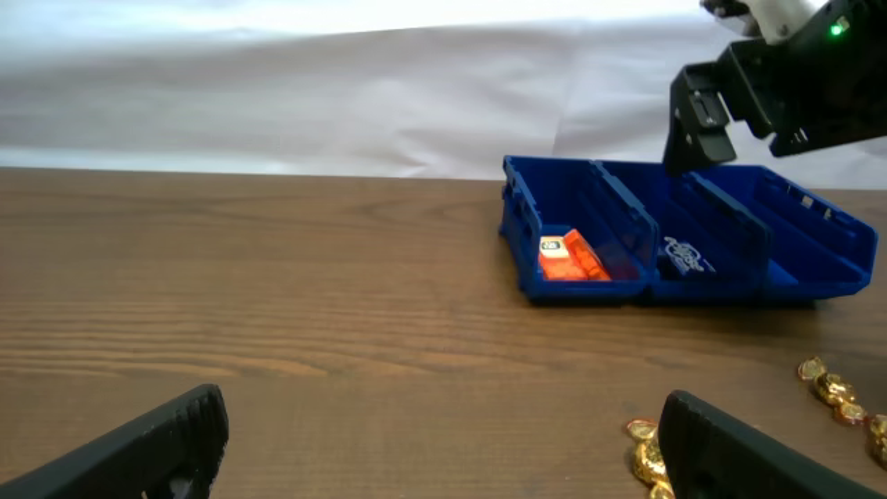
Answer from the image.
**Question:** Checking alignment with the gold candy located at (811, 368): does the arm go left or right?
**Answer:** right

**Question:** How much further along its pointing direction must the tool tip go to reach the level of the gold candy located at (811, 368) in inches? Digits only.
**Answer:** 8.2

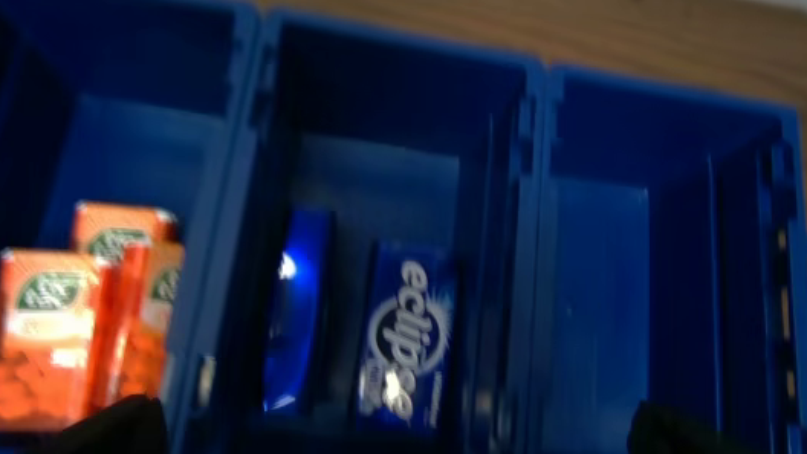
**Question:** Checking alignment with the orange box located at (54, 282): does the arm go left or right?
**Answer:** left

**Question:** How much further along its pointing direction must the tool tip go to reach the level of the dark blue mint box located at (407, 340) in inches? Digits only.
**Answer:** 3.5

